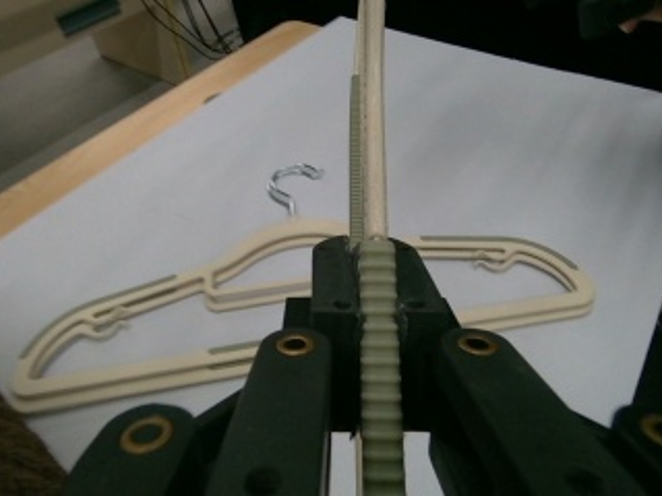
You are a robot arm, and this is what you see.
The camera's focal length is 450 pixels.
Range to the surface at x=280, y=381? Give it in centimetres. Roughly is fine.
Approximately 6 centimetres.
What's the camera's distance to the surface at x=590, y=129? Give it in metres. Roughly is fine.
Approximately 0.48 metres.
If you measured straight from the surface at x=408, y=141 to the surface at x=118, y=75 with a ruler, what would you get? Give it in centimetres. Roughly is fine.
Approximately 178 centimetres.
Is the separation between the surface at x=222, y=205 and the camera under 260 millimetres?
No.
